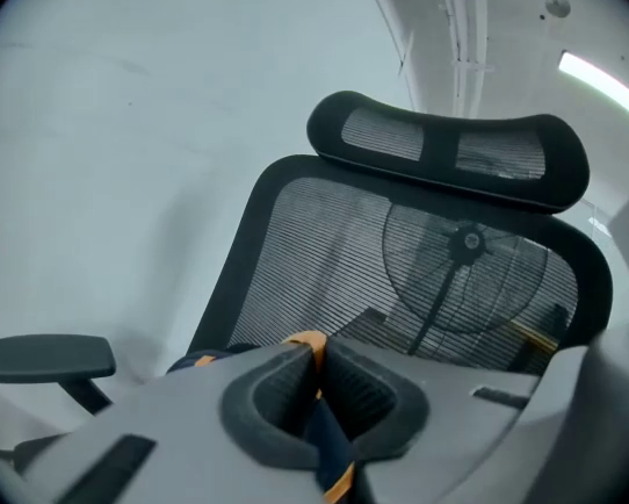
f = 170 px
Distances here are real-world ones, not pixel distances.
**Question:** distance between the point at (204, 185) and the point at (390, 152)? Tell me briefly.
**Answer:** That's roughly 0.358 metres.

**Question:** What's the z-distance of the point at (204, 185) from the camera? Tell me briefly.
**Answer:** It's 0.328 metres away.

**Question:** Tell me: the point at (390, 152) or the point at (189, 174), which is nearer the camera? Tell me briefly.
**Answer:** That's the point at (390, 152).

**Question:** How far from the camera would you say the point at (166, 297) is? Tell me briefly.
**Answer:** The point at (166, 297) sits about 0.321 metres away.

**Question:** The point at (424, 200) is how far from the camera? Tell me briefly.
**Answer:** 0.188 metres, roughly.

